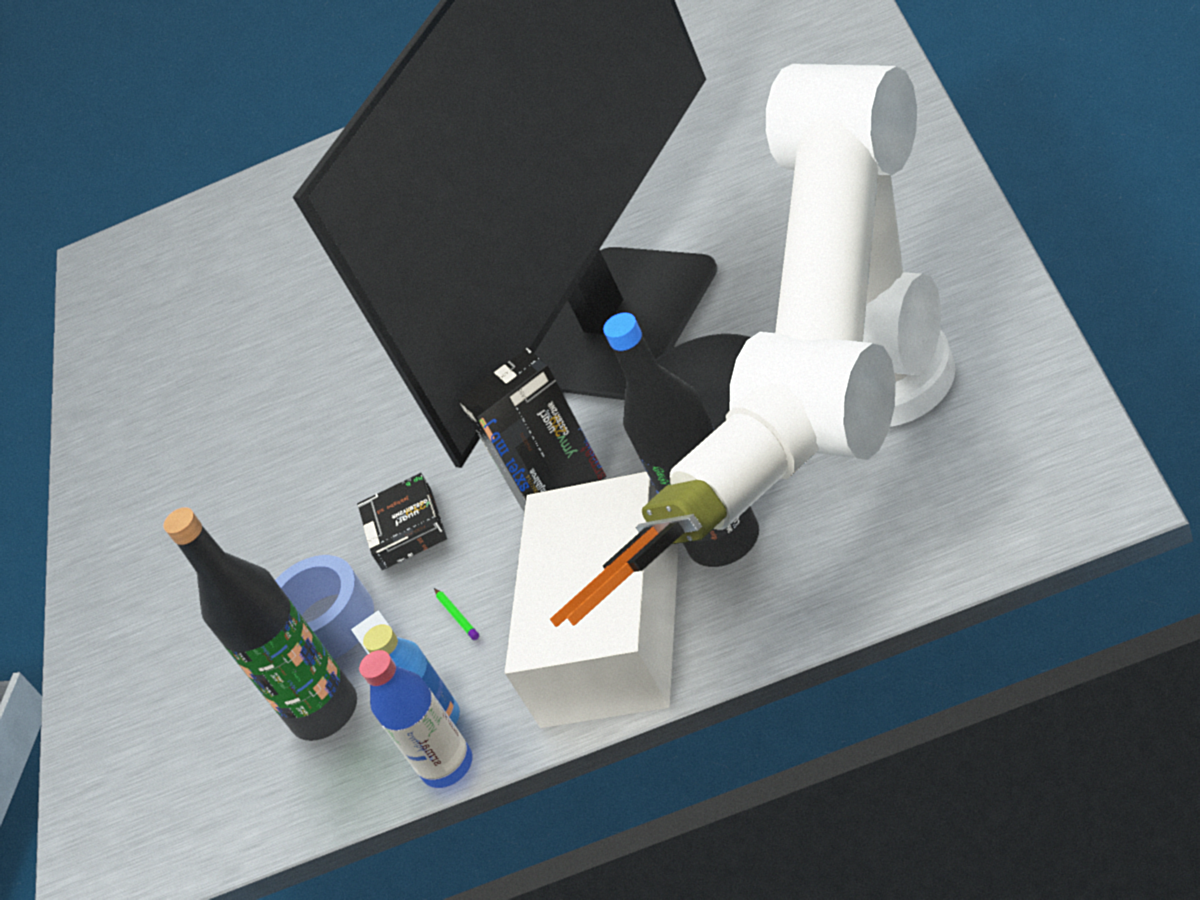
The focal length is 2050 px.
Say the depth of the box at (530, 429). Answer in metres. Around 2.05 metres.
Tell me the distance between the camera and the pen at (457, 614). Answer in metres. Around 2.07 metres.
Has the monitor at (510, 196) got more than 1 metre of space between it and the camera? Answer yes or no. Yes.
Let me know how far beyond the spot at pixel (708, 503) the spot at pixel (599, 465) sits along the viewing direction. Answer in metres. Around 0.47 metres.
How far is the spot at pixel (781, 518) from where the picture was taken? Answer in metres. Around 2.02 metres.
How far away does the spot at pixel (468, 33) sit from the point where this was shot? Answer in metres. Around 2.00 metres.
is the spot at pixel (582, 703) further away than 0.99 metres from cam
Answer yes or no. Yes.
